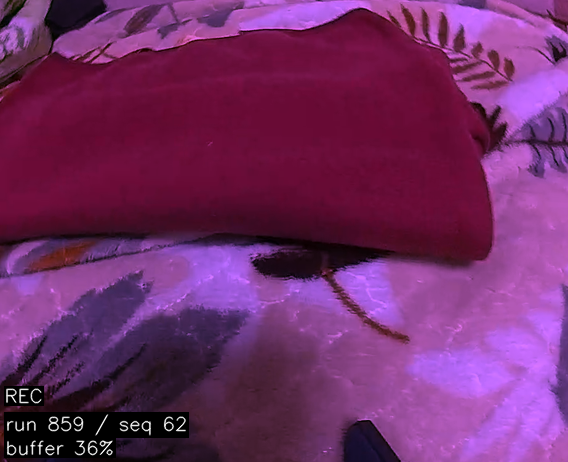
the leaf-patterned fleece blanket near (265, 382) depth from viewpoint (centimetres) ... 12.0
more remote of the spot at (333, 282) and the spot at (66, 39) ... spot at (66, 39)
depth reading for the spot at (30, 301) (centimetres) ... 15.1
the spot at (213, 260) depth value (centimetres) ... 15.7
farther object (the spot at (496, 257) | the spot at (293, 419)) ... spot at (496, 257)
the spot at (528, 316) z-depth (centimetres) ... 12.3
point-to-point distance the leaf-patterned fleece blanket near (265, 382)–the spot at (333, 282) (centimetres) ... 4.7
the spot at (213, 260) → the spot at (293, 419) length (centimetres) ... 7.4
